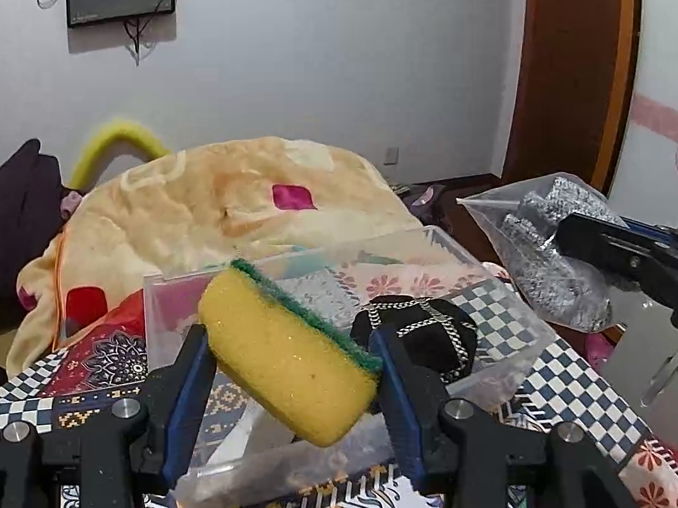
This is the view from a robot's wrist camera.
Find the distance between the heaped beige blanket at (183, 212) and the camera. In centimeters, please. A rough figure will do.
Looks like 73 cm.
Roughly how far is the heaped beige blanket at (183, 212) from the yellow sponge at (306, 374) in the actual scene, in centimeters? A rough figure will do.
Around 67 cm.
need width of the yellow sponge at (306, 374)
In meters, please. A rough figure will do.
Best guess: 0.03 m.
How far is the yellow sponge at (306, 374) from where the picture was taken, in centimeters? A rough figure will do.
Estimated at 10 cm.
